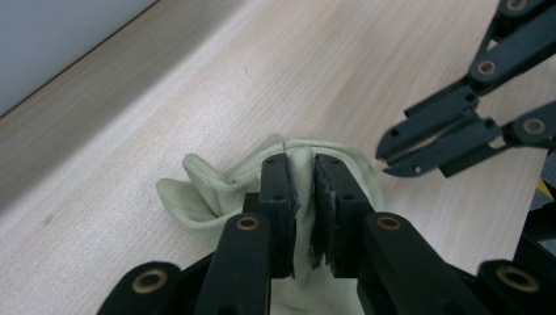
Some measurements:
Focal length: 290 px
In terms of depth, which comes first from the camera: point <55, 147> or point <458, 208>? point <55, 147>
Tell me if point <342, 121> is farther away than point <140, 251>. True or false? true
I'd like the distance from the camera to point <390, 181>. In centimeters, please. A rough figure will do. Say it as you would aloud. fifteen centimetres
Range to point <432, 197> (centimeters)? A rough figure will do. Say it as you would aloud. fifteen centimetres
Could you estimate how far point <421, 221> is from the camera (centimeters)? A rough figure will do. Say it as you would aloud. fifteen centimetres
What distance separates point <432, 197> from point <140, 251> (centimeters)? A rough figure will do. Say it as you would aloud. fifteen centimetres
